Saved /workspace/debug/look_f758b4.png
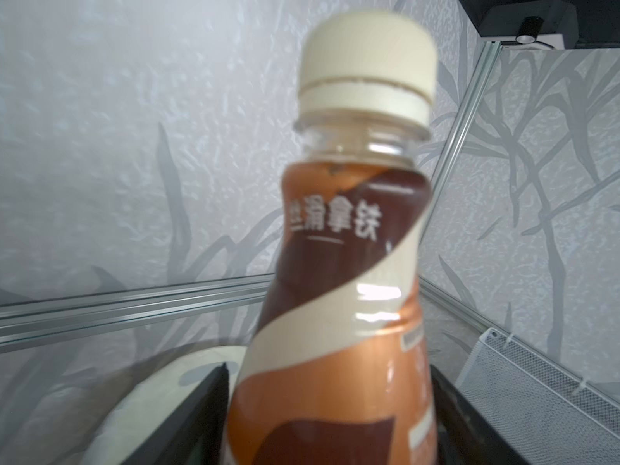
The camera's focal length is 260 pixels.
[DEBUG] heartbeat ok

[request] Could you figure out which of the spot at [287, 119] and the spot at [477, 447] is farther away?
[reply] the spot at [287, 119]
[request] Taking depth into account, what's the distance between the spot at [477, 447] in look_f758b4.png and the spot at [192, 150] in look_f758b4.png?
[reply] about 14.0 in
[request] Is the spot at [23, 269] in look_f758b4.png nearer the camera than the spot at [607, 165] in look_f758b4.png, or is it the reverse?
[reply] the spot at [23, 269] in look_f758b4.png
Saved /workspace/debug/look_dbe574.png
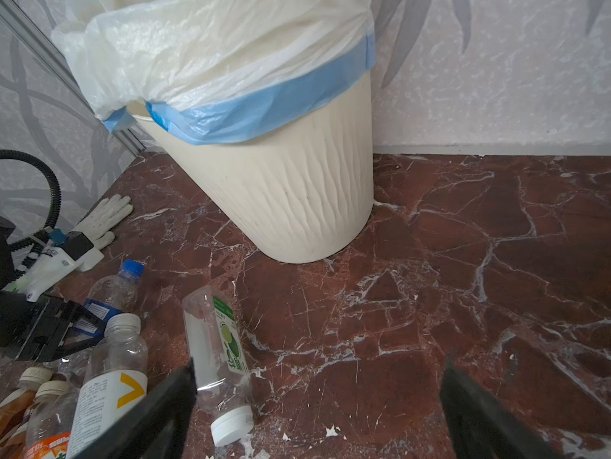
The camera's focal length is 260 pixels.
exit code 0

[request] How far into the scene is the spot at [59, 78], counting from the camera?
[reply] about 25.0 in
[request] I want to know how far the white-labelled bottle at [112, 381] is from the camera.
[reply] about 11.9 in
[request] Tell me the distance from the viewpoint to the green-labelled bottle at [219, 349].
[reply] about 11.2 in
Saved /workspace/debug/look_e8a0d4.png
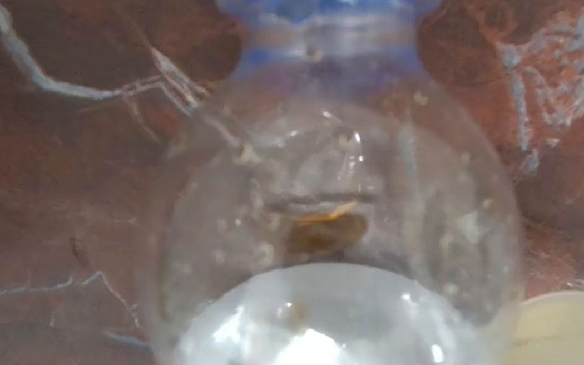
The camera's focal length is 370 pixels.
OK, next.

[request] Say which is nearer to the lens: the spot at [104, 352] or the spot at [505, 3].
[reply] the spot at [505, 3]
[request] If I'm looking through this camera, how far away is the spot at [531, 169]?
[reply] about 3.8 in
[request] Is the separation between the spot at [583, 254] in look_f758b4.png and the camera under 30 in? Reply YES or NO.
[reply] YES
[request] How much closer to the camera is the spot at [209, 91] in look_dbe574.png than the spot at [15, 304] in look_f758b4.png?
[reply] 4.6 in
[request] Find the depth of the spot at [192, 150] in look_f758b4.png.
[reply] about 12.9 in
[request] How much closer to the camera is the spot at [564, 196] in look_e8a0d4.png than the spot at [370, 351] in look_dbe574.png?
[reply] 7.7 in
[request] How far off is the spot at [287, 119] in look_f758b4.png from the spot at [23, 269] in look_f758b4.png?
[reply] about 13.2 in
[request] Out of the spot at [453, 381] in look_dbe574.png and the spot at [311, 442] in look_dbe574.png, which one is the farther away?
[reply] the spot at [311, 442] in look_dbe574.png
